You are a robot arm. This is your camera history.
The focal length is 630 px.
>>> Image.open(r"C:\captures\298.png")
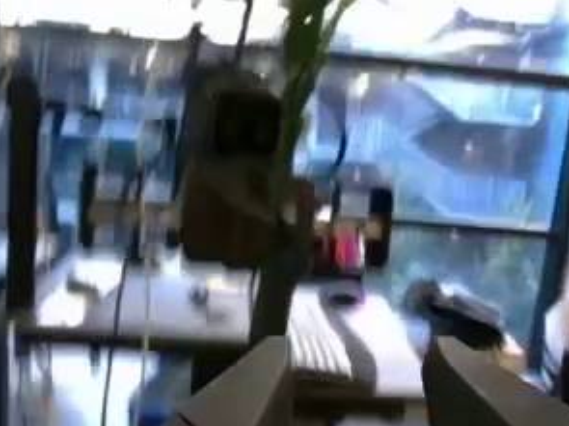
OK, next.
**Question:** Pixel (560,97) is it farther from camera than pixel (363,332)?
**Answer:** yes

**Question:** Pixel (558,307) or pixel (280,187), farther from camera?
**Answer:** pixel (558,307)

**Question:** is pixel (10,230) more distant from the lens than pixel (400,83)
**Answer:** no

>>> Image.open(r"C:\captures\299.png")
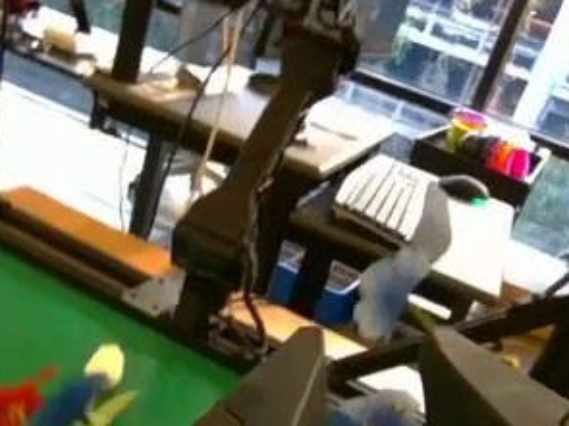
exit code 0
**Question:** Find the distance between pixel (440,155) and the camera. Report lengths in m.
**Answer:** ~2.28 m

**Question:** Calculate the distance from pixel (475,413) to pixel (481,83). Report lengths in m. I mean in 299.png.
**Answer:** ~3.19 m

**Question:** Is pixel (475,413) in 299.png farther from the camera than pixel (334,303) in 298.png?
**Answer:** no

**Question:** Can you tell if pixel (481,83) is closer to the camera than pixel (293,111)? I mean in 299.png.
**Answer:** no

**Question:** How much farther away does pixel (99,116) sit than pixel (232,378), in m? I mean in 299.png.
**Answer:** ~0.51 m

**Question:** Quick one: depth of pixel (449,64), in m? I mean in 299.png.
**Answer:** ~3.08 m

